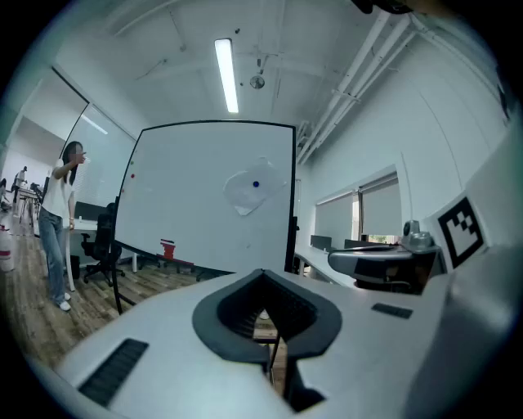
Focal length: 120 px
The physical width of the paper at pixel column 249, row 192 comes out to 197 mm.
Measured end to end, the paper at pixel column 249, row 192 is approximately 306 mm.
